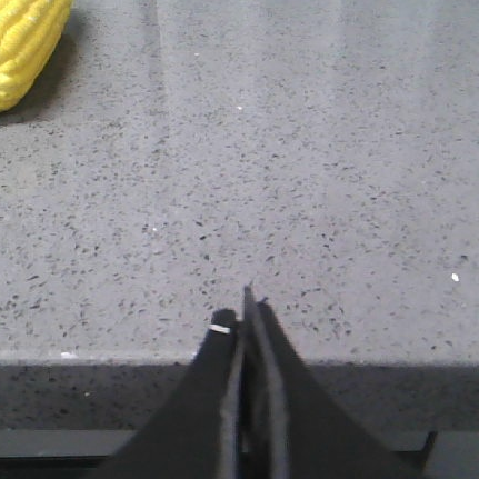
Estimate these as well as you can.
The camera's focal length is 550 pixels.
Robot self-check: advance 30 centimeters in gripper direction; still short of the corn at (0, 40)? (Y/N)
N
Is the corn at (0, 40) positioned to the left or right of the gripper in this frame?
That's left.
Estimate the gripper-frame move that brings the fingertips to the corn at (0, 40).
Shift 11.8 centimeters left, 4.9 centimeters up and 17.8 centimeters forward.
